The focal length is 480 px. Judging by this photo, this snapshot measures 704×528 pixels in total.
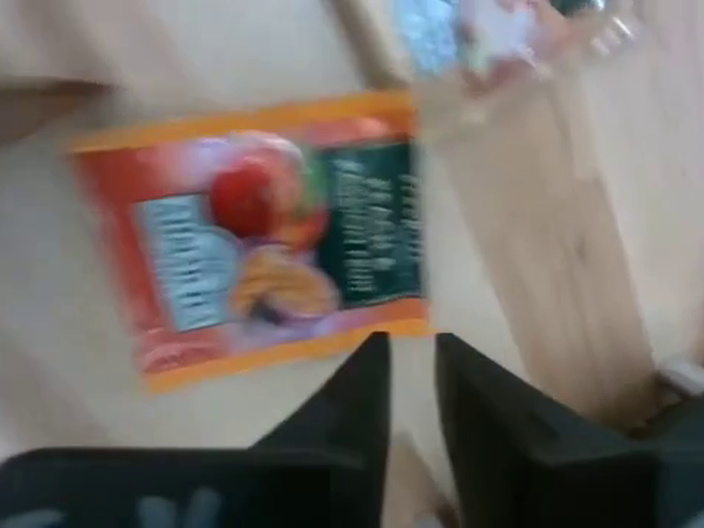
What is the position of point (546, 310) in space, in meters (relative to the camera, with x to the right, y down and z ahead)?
(0.059, 0.014, 0.143)

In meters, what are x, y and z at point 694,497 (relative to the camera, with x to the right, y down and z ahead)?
(0.026, 0.018, 0.036)

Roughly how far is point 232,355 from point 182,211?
39 millimetres

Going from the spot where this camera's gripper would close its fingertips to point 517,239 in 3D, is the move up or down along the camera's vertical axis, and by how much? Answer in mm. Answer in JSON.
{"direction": "up", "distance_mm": 26}

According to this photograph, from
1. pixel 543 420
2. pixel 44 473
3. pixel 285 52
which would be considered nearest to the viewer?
pixel 44 473

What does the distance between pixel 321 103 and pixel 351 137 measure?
10 millimetres

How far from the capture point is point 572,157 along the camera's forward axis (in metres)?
0.128

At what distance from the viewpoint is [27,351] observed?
0.112 metres

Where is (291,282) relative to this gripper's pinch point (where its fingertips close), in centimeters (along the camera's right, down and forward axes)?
(-2.9, -1.4, 1.2)

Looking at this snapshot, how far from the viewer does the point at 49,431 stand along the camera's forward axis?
0.119 meters

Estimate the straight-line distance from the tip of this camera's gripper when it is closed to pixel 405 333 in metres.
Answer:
0.025

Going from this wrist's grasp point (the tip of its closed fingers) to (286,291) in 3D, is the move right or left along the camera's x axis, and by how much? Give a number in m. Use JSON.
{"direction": "left", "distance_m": 0.030}

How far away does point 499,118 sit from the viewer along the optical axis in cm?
11.9

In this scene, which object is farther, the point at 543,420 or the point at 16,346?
the point at 16,346

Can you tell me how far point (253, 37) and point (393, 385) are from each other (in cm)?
9.7

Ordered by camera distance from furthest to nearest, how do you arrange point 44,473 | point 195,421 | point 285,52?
1. point 195,421
2. point 285,52
3. point 44,473

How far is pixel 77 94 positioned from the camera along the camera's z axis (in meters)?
0.098

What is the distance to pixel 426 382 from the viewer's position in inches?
5.55

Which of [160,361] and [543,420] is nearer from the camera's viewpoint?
[543,420]

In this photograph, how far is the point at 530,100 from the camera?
11.9cm

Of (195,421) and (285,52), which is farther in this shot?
(195,421)

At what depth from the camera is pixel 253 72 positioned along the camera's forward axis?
0.104 meters

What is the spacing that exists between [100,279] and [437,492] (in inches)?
4.79

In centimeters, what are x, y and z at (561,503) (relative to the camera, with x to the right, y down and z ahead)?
(2.2, 2.6, 5.0)

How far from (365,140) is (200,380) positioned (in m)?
0.074

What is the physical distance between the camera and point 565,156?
0.128 meters

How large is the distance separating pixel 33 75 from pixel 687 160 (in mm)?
169
